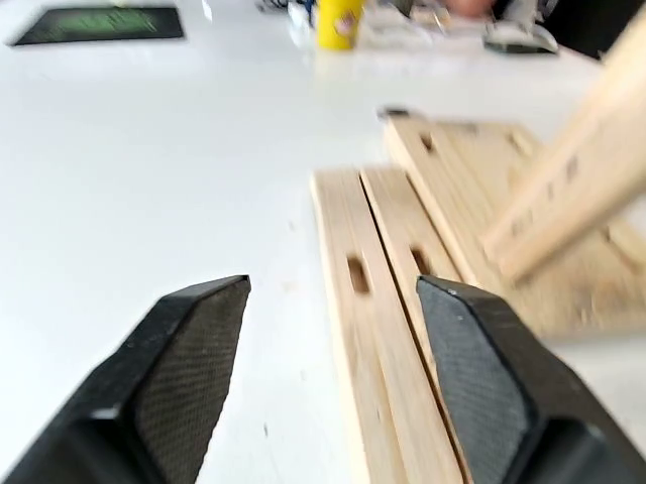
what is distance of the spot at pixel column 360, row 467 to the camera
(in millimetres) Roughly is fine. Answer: ~115 mm
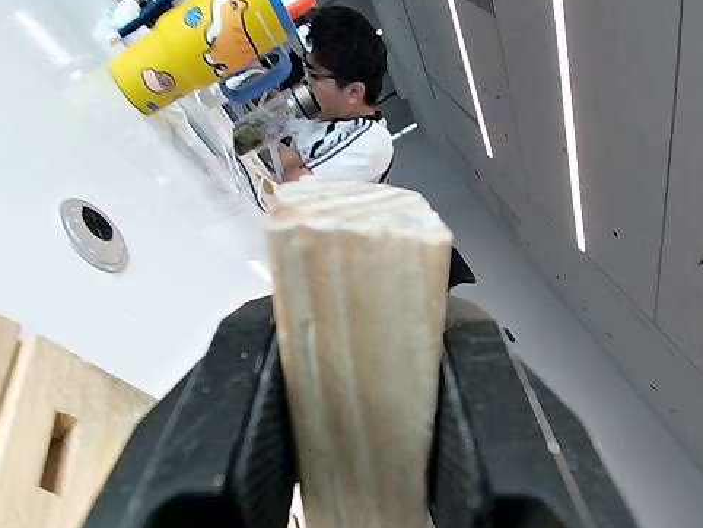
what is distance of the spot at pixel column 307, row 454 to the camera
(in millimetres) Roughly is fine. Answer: ~68 mm
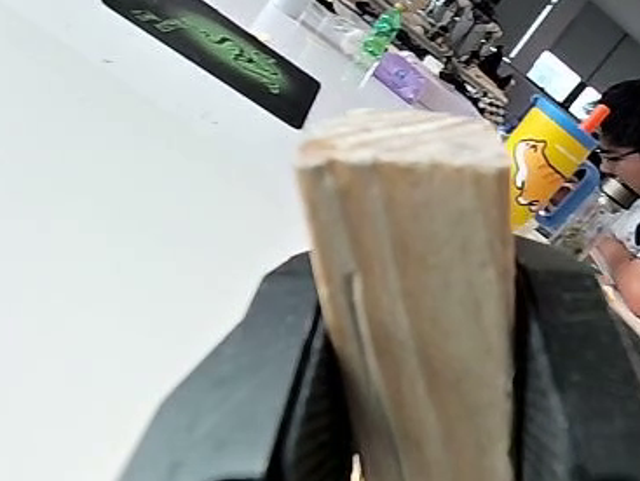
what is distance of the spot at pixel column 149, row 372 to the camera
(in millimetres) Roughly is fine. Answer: ~262 mm
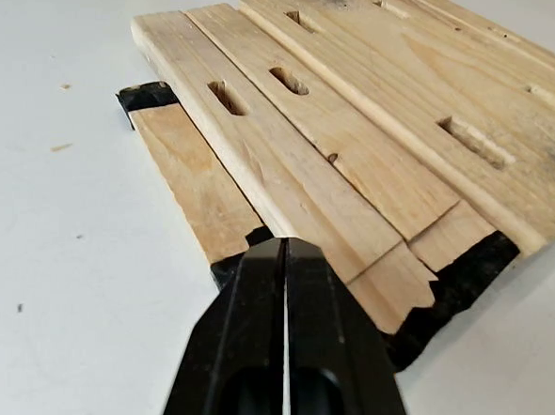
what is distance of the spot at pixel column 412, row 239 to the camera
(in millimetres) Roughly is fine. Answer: ~103 mm
